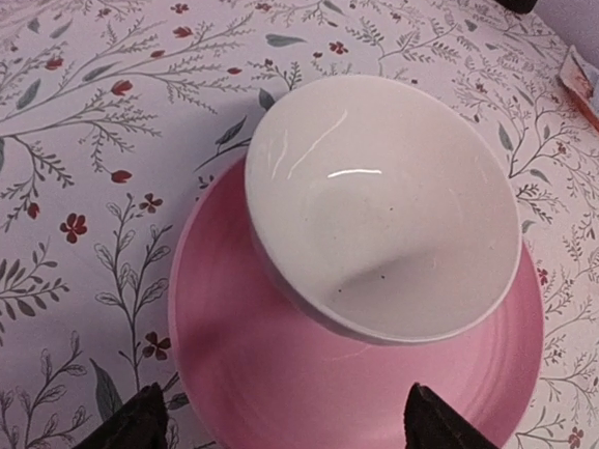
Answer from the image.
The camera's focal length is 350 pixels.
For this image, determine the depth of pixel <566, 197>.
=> Approx. 10.0 in
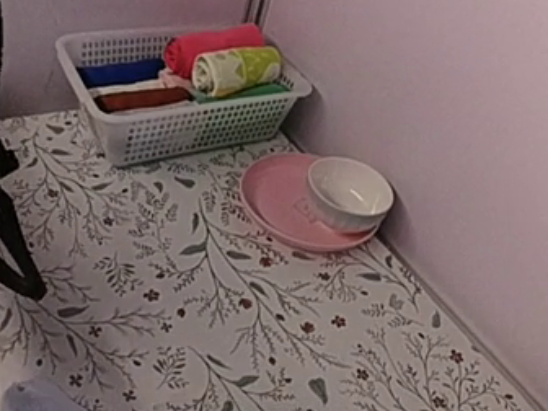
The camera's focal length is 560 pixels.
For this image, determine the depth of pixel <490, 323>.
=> Approx. 25.0 in
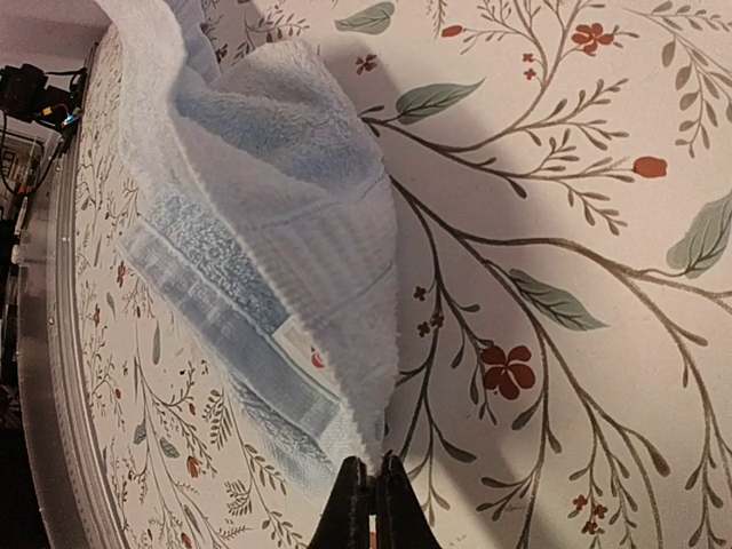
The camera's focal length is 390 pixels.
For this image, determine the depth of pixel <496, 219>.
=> Approx. 4.2 in
